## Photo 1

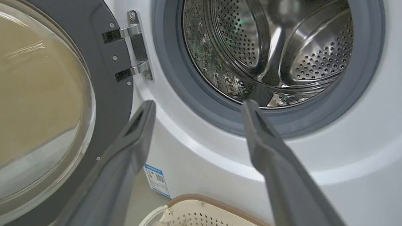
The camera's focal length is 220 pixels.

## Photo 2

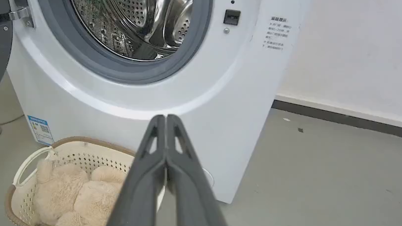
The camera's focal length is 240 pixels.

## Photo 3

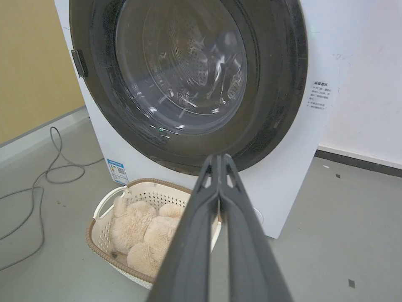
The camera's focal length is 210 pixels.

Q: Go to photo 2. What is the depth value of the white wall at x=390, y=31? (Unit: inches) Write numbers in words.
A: Thirty-one inches.
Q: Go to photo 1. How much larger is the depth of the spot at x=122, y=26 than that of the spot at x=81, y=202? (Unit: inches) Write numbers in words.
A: Thirteen inches.
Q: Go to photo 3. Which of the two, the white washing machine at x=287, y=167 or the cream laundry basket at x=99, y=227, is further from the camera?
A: The cream laundry basket.
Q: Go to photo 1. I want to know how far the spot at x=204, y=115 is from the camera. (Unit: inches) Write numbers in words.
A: Seventeen inches.
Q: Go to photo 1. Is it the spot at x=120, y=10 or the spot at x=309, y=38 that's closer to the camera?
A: The spot at x=120, y=10.
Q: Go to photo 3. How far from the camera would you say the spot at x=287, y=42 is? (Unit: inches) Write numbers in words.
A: Eleven inches.
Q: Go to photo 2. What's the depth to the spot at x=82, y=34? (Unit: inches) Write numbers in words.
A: Twenty inches.
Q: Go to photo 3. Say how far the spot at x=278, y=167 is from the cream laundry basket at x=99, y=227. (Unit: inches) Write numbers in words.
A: Eighteen inches.
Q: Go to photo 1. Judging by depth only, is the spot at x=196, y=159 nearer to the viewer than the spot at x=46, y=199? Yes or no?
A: No.
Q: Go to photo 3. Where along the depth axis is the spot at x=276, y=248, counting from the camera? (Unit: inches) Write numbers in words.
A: Twenty-four inches.
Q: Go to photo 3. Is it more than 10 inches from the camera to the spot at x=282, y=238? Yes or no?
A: Yes.
